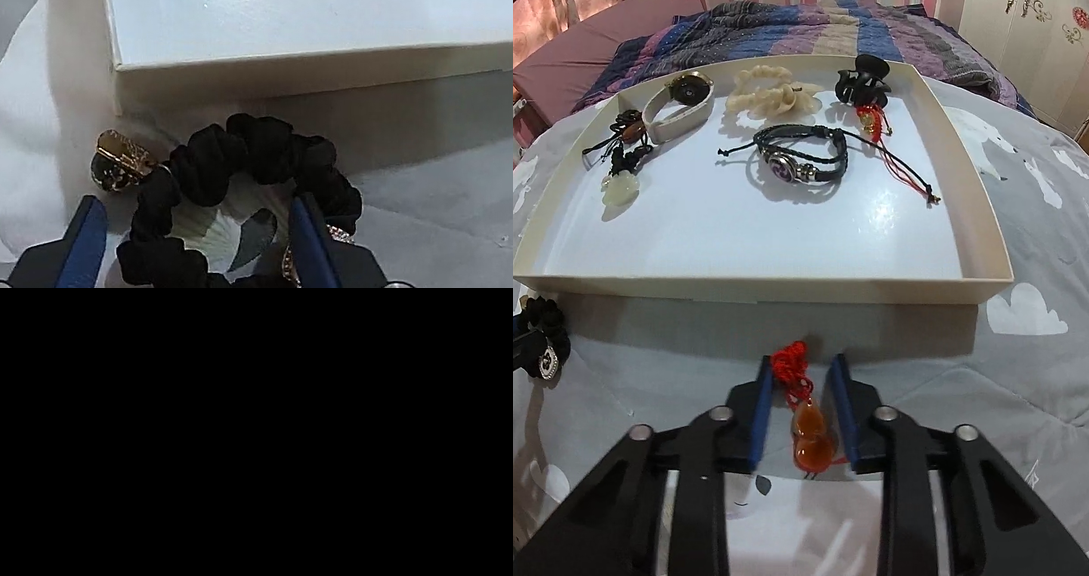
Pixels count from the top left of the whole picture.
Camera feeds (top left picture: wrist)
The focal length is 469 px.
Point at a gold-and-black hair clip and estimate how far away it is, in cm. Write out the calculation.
Pixel: (120, 163)
Endpoints: (95, 151), (143, 180)
Span in pixels = √((143 − 95)² + (180 − 151)²) = 56 px
Physical span ≈ 1.5 cm
Depth = focal length × physical span / span in pixels = 469 × 1.5 / 56 = 12.6 cm
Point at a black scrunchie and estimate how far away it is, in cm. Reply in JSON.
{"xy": [239, 221], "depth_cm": 13.1}
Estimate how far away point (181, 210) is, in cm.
12.8
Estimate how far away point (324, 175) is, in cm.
12.4
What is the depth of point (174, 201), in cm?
11.7
